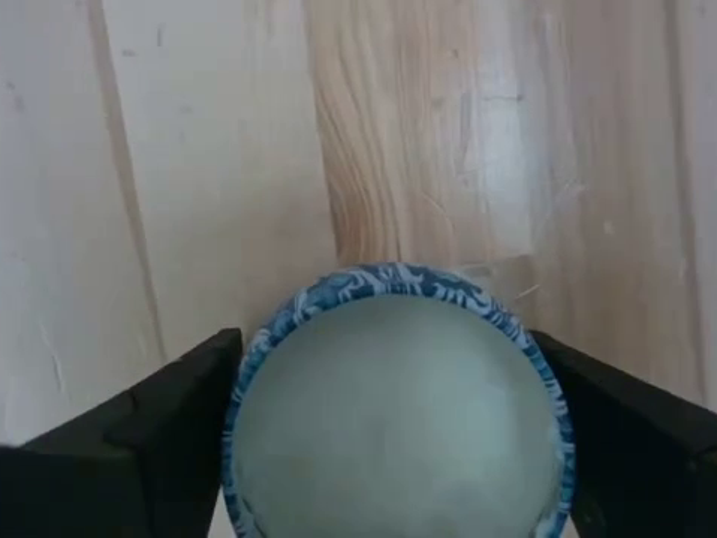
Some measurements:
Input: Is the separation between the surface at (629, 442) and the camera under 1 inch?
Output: No.
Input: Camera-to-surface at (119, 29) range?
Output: About 4.2 inches.
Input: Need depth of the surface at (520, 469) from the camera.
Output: About 3.1 inches.
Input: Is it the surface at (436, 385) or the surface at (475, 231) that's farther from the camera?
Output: The surface at (475, 231).
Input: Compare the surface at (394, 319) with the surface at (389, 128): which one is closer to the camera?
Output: The surface at (394, 319).
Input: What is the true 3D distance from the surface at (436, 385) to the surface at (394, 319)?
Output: About 0.5 inches.
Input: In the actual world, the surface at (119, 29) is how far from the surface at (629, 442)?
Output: About 5.0 inches.
